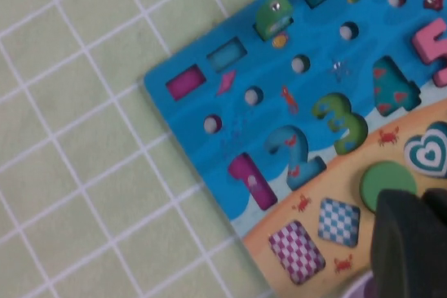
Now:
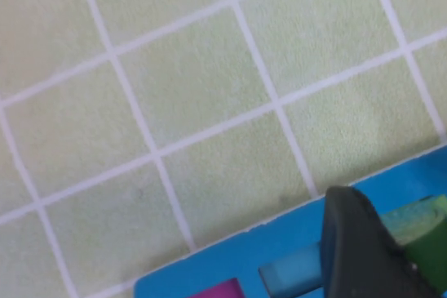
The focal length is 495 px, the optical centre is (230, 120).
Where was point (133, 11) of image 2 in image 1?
out of view
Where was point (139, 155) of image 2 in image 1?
[135, 15]
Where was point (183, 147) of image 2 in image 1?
[158, 6]
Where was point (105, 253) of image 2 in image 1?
[125, 68]
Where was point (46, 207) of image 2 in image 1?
[88, 51]
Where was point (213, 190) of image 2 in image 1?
[177, 26]
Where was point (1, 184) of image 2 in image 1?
[60, 44]
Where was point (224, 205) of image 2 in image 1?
[184, 32]
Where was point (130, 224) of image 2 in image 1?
[136, 51]
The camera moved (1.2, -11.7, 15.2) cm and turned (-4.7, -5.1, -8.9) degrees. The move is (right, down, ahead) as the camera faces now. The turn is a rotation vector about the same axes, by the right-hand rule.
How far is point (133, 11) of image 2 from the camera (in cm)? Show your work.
Match in image 1: out of view, so can't triangulate
Depth by eye ≈ 18.0 cm
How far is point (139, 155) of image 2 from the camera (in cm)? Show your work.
Match in image 1: (135, 15)
Lens distortion: small
Without the rotation = (135, 15) rotated by (4.7, 5.1, 8.9) degrees = (199, -37)
Disparity in y = -37 − 155 = -192 px
Pixels from centre = -37 − 120 = -157 px
Depth = (focal length × move down − pixels from centre × move ahead) / disparity = (495 × (-11.7) − (-157) × 15.2) / (-192) = (-5791.5 − (-2386.4)) / (-192) = -3405.1 / (-192) = 17.7 cm
